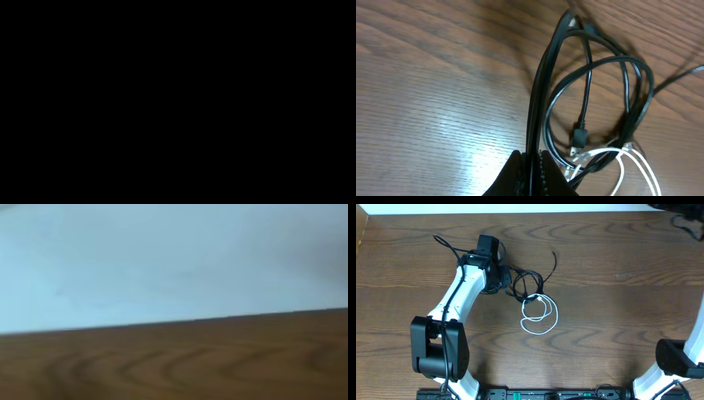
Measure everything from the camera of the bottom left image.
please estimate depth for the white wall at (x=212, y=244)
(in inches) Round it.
20 inches.

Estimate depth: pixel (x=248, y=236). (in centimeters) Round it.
48 centimeters.

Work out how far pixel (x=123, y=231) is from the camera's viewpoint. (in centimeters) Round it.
49 centimeters.

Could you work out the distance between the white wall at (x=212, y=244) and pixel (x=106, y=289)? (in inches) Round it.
9 inches.

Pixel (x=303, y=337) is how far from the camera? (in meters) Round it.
0.59 meters.

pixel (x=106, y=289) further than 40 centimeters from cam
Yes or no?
Yes.

